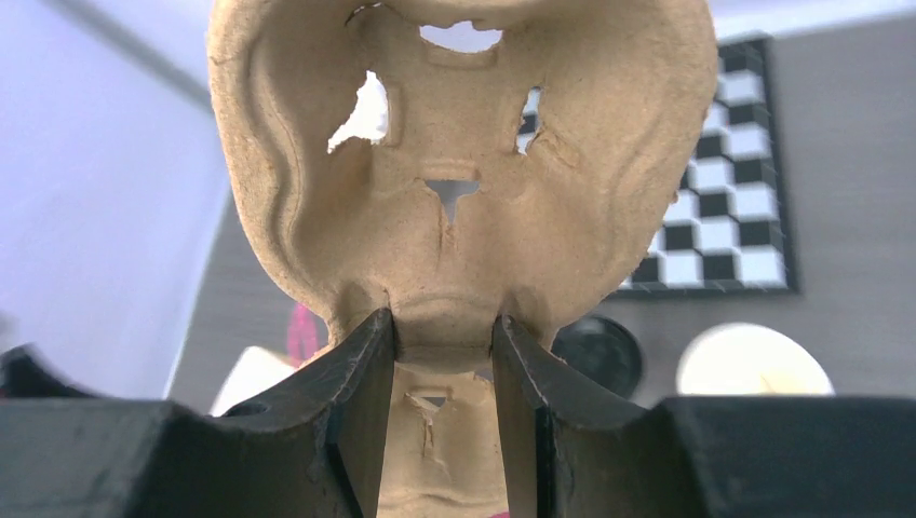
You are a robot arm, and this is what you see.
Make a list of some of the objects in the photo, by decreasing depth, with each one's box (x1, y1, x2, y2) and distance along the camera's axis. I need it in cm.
1. pink object: [287, 304, 510, 518], 71.8 cm
2. black white checkerboard: [518, 40, 796, 295], 49.0 cm
3. black object: [552, 315, 644, 399], 41.1 cm

